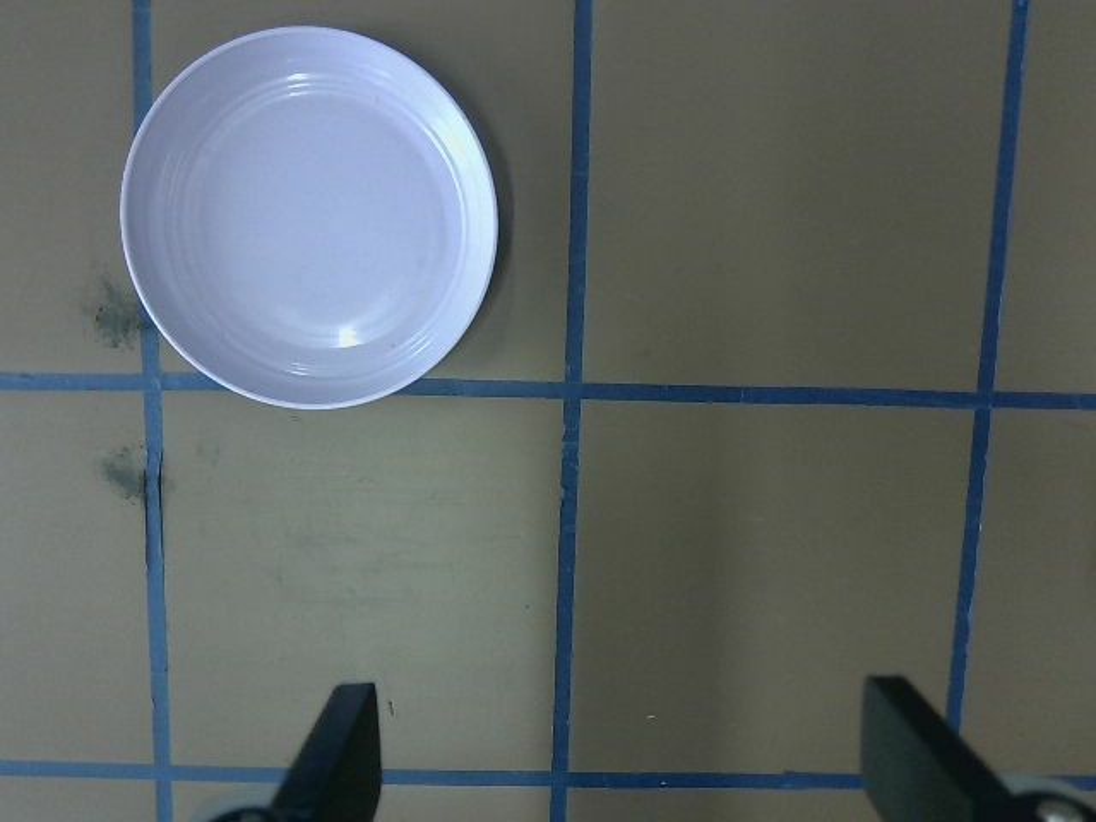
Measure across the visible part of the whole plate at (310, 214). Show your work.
Physical size ≈ 19.7 cm
Opposite edges: (120, 217), (495, 217)
Size in pixels = 495 − 120 = 375 px
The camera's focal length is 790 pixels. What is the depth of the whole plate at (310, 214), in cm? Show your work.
Depth = focal length × physical size / size in pixels = 790 × 19.7 / 375 = 41.5 cm
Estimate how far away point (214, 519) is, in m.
0.459
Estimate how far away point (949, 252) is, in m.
0.449
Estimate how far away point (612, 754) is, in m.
0.480
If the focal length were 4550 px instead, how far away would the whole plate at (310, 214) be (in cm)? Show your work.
Depth = focal length × physical size / size in pixels = 4550 × 19.7 / 375 = 239.0 cm
